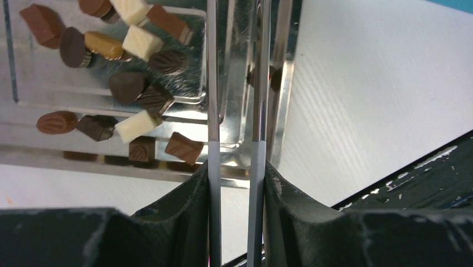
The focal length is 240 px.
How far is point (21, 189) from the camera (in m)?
0.272
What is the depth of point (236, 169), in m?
0.262
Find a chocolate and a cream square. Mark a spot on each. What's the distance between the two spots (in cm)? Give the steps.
Chocolate: at (43, 20), depth ~ 21.8 cm
Cream square: at (141, 43), depth ~ 22.1 cm
Offset across the image ~ 9.1 cm
Depth offset = 22.1 - 21.8 = 0.3 cm
Distance = sqrt(offset across the image**2 + depth offset**2) = sqrt(9.1**2 + 0.3**2) = 9.1 cm
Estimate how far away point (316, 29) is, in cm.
23.3
